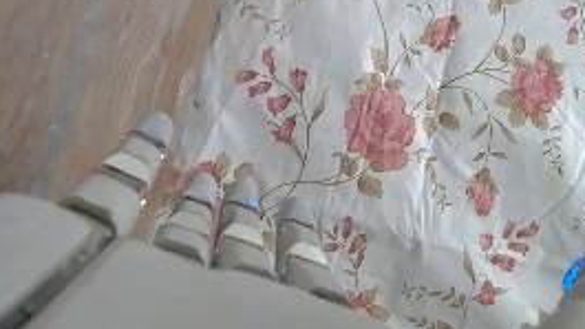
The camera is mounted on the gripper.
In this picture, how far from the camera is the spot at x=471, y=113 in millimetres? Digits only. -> 536
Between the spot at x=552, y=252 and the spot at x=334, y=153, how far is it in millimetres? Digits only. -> 262
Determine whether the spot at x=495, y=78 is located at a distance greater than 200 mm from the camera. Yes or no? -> yes
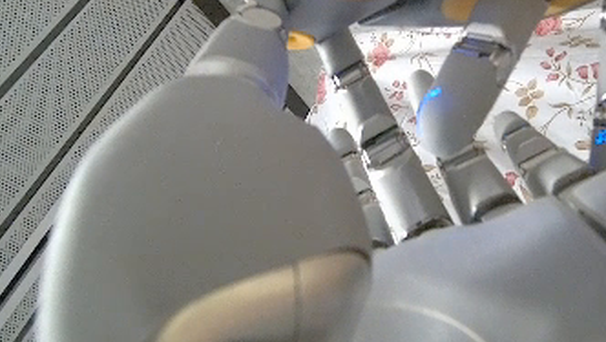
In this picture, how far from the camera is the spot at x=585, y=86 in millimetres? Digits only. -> 606
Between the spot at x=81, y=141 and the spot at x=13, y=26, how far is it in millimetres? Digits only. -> 318
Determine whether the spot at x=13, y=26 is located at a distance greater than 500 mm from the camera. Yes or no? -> yes
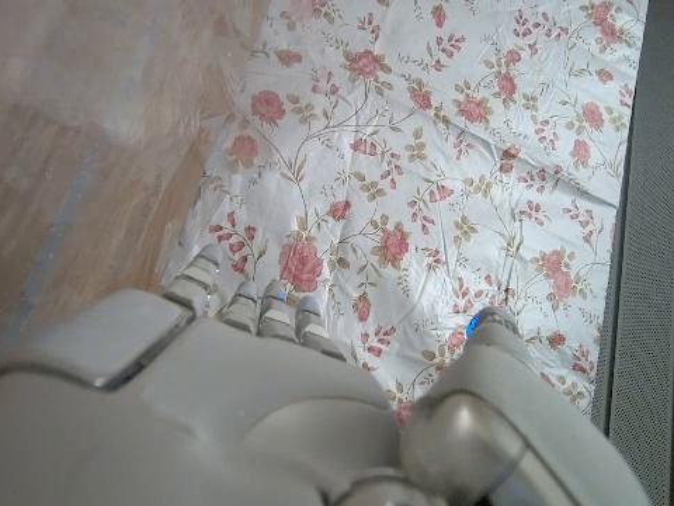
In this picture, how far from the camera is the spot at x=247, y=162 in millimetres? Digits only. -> 543
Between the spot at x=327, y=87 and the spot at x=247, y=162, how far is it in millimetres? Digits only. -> 210
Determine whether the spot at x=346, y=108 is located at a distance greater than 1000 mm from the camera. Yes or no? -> no
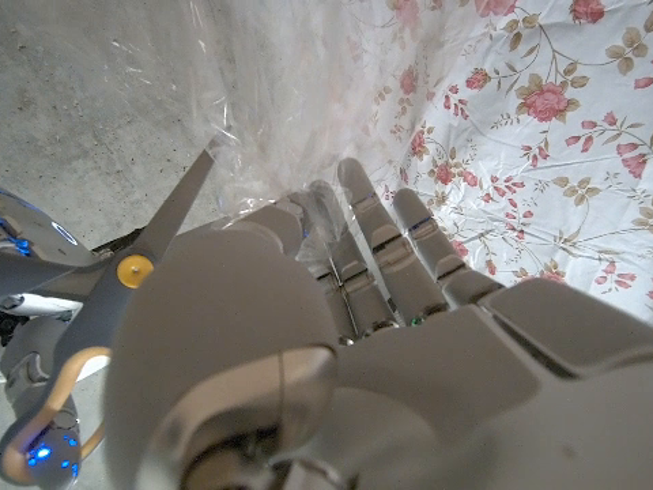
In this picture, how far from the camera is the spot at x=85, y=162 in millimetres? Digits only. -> 687
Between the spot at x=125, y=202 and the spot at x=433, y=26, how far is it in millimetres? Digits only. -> 774
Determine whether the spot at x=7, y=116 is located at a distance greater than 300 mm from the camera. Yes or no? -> yes
